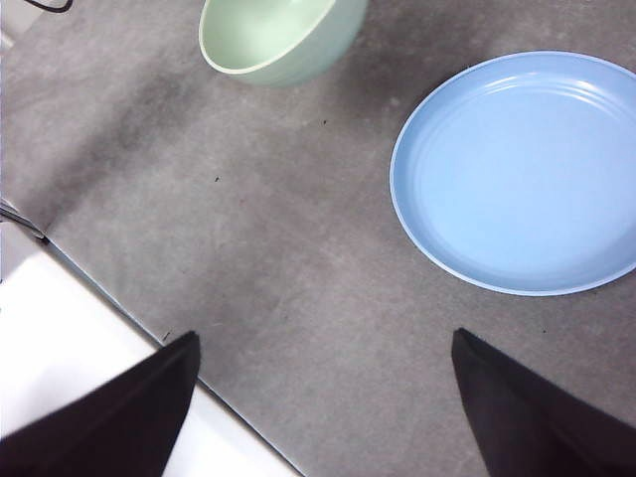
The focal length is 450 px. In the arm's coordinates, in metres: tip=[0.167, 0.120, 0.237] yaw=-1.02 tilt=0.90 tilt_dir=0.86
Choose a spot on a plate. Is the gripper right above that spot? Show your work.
Plate: at (513, 163)
Spot straight below the gripper: (438, 417)
Offset right in the image ~ 0.079 m
Offset up in the image ~ 0.184 m
Image right, in the arm's axes = (cos(yaw), sin(yaw)) = (cos(-1.02), sin(-1.02)) = (0.523, -0.852)
Image up, in the arm's axes = (-sin(yaw), cos(yaw)) = (0.852, 0.523)
Move = offset right * image right + offset up * image up = 0.079 * (0.523, -0.852) + 0.184 * (0.852, 0.523) = (0.198, 0.029) m
Target = tip + move = (0.167, 0.120) + (0.198, 0.029) = (0.365, 0.149) m
Distance to move = sqrt(0.198**2 + 0.029**2) = 0.200 m
Lined up (within 0.02 m)? 0.200 >= 0.02, so no
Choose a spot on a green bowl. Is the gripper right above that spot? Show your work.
Green bowl: at (261, 42)
Spot straight below the gripper: (438, 417)
Offset right in the image ~ -0.106 m
Offset up in the image ~ 0.297 m
Image right, in the arm's axes = (cos(yaw), sin(yaw)) = (cos(-1.02), sin(-1.02)) = (0.523, -0.852)
Image up, in the arm's axes = (-sin(yaw), cos(yaw)) = (0.852, 0.523)
Move = offset right * image right + offset up * image up = -0.106 * (0.523, -0.852) + 0.297 * (0.852, 0.523) = (0.198, 0.246) m
Target = tip + move = (0.167, 0.120) + (0.198, 0.246) = (0.365, 0.366) m
Distance to move = sqrt(0.198**2 + 0.246**2) = 0.316 m
Lined up (within 0.02 m)? 0.316 >= 0.02, so no
